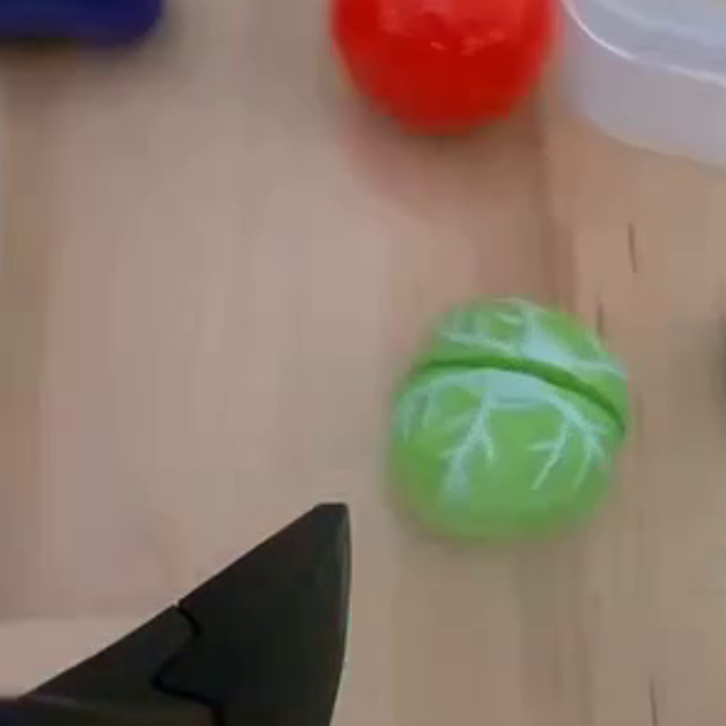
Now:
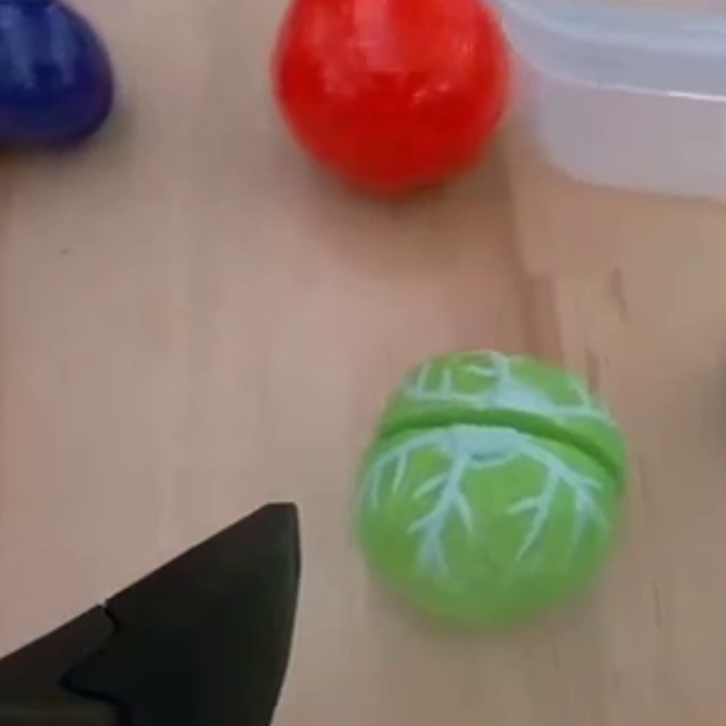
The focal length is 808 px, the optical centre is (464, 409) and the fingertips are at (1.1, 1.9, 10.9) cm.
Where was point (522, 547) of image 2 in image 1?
[535, 482]
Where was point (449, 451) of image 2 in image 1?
[478, 392]
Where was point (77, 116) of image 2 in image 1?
[133, 18]
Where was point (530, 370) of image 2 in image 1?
[555, 322]
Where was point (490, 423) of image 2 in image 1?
[517, 370]
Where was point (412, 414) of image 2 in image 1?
[447, 355]
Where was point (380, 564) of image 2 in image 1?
[411, 485]
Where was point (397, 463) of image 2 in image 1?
[429, 397]
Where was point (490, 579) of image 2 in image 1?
[505, 507]
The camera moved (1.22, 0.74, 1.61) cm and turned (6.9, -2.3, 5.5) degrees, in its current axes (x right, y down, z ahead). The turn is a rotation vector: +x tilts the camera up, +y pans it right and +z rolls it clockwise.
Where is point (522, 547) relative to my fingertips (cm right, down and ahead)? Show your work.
Same point in image 1: (535, 482)
Lens distortion: small
Without the rotation = (535, 482) rotated by (-6.9, 2.3, -5.5) degrees = (581, 573)
Shift in x = 581 − 522 = 59 px
Pixels from centre = 581 − 464 = 117 px
Depth = (focal length × move right − pixels from centre × move ahead) ÷ shift = (808 × 1.22 − 117 × 1.61) ÷ 59 = (985.76 − 188.37) ÷ 59 = 797.39 ÷ 59 = 13.5 cm
Right of the camera = (x − centre x) × depth ÷ focal length = (522 − 464) × 13.5 ÷ 808 = 1.0 cm
Down from the camera = (y − centre y) × depth ÷ focal length = (547 − 409) × 13.5 ÷ 808 = 2.3 cm
From the fingertips = (right, down, depth) − fingertips = (1.0, 2.3, 13.5) − (1.1, 1.9, 10.9) = (-0.1, 0.4, 2.6) cm
Between the fingers? no
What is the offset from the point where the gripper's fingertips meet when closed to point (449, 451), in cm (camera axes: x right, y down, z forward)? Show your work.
Same point in image 1: (478, 392)
Lens distortion: small
Without the rotation = (478, 392) rotated by (-6.9, 2.3, -5.5) degrees = (514, 487)
Shift in x = 514 − 449 = 65 px
Pixels from centre = 514 − 464 = 50 px
Depth = (focal length × move right − pixels from centre × move ahead) ÷ shift = (808 × 1.22 − 50 × 1.61) ÷ 65 = (985.76 − 80.5) ÷ 65 = 905.26 ÷ 65 = 13.9 cm
Right of the camera = (x − centre x) × depth ÷ focal length = (449 − 464) × 13.9 ÷ 808 = -0.3 cm
Down from the camera = (y − centre y) × depth ÷ focal length = (451 − 409) × 13.9 ÷ 808 = 0.7 cm
From the fingertips = (right, down, depth) − fingertips = (-0.3, 0.7, 13.9) − (1.1, 1.9, 10.9) = (-1.4, -1.2, 3.0) cm
Between the fingers? no
